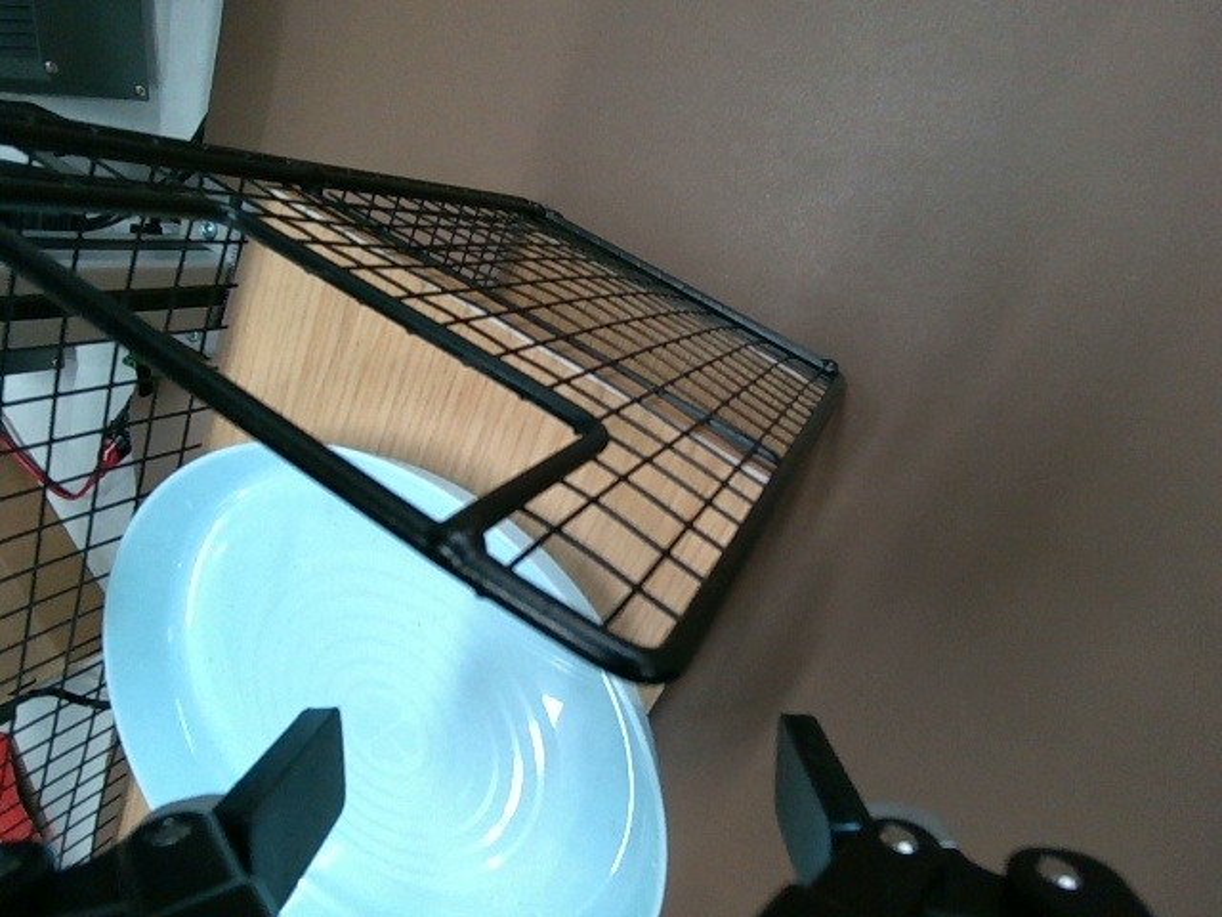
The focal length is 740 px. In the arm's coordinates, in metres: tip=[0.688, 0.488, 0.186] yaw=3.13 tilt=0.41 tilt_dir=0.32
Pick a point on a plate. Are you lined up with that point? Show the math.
Plate: at (384, 707)
Where the gripper would land: (598, 690)
Error right in the image: about -0.071 m
Error up in the image: about -0.024 m
Image right, in the arm's axes = (cos(yaw), sin(yaw)) = (cos(3.13), sin(3.13)) = (-1.000, 0.012)
Image up, in the arm's axes = (-sin(yaw), cos(yaw)) = (-0.012, -1.000)
Move = error right * image right + error up * image up = -0.071 * (-1.000, 0.012) + (-0.024) * (-0.012, -1.000) = (0.071, 0.023) m
New position = tip + move = (0.688, 0.488) + (0.071, 0.023) = (0.759, 0.511) m
Length of the move = sqrt(0.071^2 + 0.023^2) = 0.075 m
Lined up (within 0.02 m)? 0.075 >= 0.02, so no
